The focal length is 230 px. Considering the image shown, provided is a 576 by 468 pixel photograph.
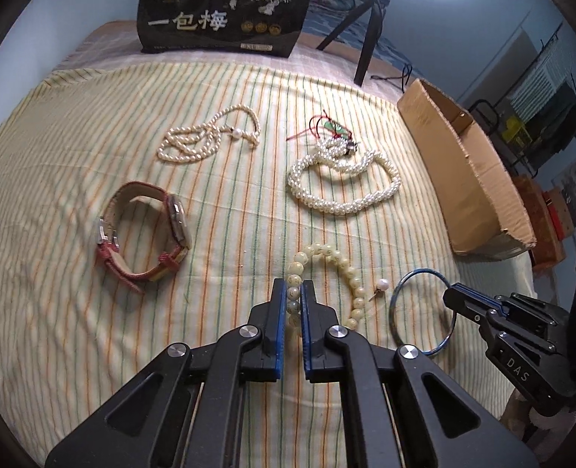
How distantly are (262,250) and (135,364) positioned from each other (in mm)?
106

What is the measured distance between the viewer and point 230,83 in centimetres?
20.0

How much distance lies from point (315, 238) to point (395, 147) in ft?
0.56

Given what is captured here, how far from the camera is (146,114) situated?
0.514ft

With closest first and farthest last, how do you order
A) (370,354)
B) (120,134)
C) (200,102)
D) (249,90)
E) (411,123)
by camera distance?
(370,354) → (120,134) → (200,102) → (249,90) → (411,123)

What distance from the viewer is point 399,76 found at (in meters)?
0.40

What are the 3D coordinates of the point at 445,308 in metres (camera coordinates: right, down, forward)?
(0.140, 0.068, 0.164)

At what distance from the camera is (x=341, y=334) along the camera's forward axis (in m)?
0.08

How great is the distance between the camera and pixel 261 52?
10.17 inches

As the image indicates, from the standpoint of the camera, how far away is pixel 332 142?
0.634ft

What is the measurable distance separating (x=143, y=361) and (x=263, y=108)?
22.4 cm

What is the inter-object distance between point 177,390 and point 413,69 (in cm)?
99.1

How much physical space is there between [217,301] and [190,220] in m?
0.05

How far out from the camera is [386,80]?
1.157 feet

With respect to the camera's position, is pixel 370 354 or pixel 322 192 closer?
pixel 370 354

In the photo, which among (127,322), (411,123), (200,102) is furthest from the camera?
(411,123)

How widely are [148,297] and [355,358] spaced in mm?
111

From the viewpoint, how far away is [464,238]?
0.581 ft

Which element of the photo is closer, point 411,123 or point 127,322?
point 127,322

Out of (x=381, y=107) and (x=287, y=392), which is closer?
(x=287, y=392)

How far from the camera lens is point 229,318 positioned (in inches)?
4.72

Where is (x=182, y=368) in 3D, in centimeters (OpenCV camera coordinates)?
(-3.3, 4.3, 5.8)

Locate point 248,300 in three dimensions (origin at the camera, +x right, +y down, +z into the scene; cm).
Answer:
(-2.3, 3.8, 12.7)
